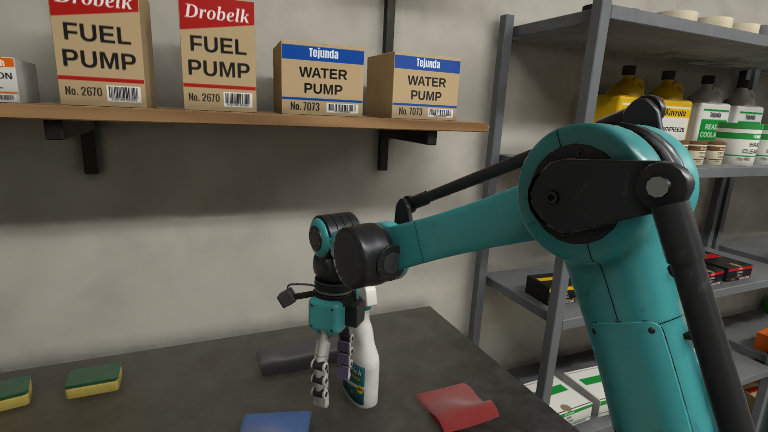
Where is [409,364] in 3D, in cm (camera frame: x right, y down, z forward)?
(6.3, 36.7, 108.4)

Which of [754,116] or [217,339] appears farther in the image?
[754,116]

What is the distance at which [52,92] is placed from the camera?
91.6cm

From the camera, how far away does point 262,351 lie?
1.097 metres

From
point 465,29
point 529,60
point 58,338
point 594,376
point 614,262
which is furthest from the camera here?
point 594,376

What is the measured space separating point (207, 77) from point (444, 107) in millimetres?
509

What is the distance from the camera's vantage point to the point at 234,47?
0.818 metres

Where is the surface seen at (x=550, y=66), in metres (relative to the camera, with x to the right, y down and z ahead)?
(0.538, -0.483, 1.417)

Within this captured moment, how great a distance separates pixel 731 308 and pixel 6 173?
292.3 cm

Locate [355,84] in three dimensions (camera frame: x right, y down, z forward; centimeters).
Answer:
(-6.0, -27.5, 91.9)

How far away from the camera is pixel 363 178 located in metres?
1.245

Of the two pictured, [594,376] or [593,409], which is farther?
[594,376]

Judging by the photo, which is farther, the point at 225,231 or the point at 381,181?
the point at 381,181

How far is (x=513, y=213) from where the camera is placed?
0.413 m

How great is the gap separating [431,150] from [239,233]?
596mm

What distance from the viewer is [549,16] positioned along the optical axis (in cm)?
137.1

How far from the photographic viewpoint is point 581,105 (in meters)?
1.032

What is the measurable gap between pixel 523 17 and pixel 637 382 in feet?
4.216

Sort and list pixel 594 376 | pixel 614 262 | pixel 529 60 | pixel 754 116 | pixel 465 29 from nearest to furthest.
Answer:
pixel 614 262
pixel 465 29
pixel 529 60
pixel 594 376
pixel 754 116

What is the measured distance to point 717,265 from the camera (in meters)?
1.519

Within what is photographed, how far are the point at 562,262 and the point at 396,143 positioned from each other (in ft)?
1.802

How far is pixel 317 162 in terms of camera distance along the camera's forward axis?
1.180 m

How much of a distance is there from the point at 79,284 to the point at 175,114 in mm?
552
